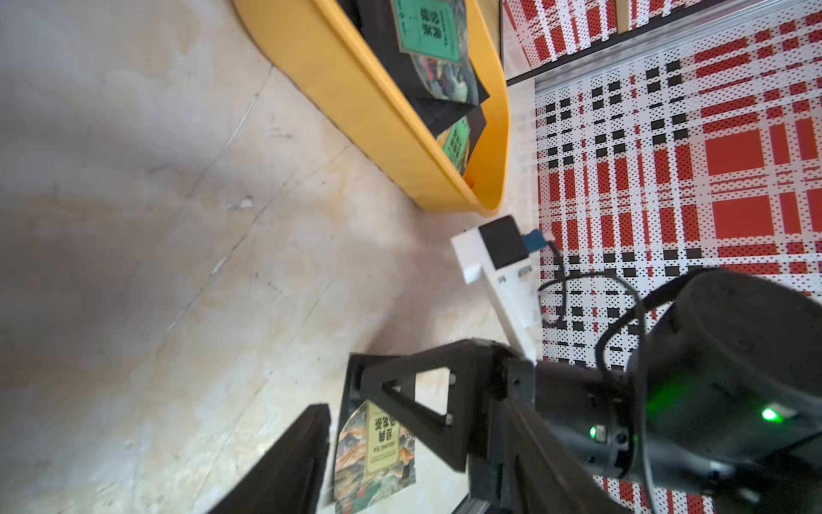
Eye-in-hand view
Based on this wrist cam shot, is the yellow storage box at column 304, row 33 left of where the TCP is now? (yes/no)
yes
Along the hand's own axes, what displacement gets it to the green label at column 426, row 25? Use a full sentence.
In the end effector's own frame, reaching the green label at column 426, row 25 takes a move of 8 millimetres right, 126 millimetres up and 158 millimetres forward.
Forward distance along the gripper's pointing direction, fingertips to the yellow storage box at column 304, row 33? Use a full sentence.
The yellow storage box at column 304, row 33 lies ahead of the gripper tips, along the gripper axis, by 107 millimetres.
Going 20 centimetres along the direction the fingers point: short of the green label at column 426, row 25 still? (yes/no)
no
